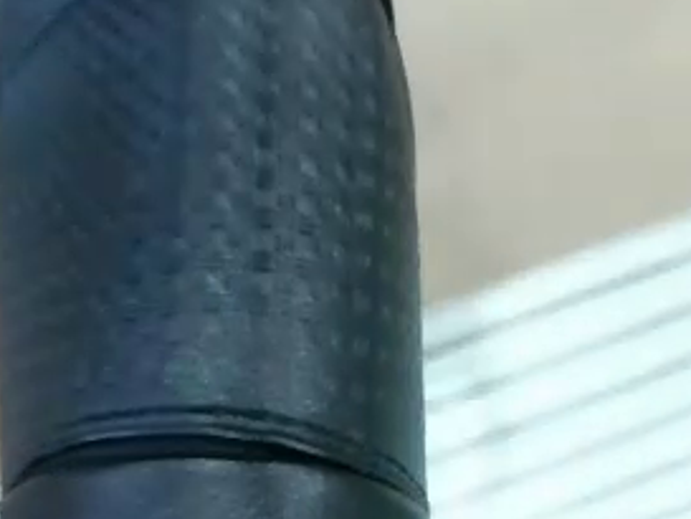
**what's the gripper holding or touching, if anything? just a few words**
can't tell, no gripper clearly visible

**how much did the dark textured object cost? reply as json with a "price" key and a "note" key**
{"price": null, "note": "can't tell the price from a photo"}

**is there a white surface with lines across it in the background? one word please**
yes

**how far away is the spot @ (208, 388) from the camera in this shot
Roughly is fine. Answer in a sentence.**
The camera's distance to the spot @ (208, 388) comes out to 109 mm.

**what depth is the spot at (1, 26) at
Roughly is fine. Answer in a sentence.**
The spot at (1, 26) has a depth from the camera of 140 mm.

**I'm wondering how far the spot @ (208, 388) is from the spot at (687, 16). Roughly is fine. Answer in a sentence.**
Between the spot at (687, 16) and the spot @ (208, 388), the distance is 316 mm.

